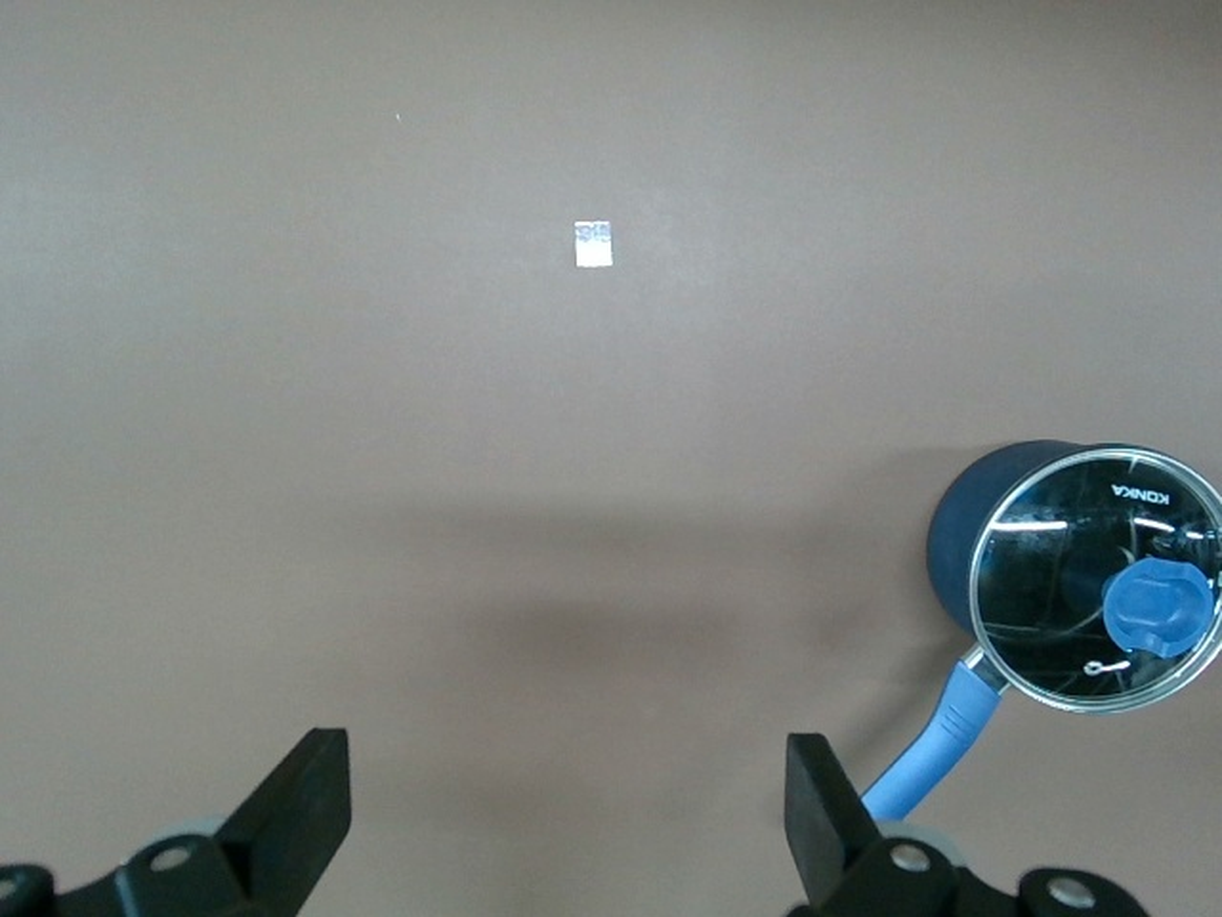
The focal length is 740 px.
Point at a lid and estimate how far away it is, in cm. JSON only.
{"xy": [1096, 564], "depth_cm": 46.6}
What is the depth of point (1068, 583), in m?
0.469
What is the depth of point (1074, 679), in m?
0.474
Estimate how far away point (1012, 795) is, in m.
0.571
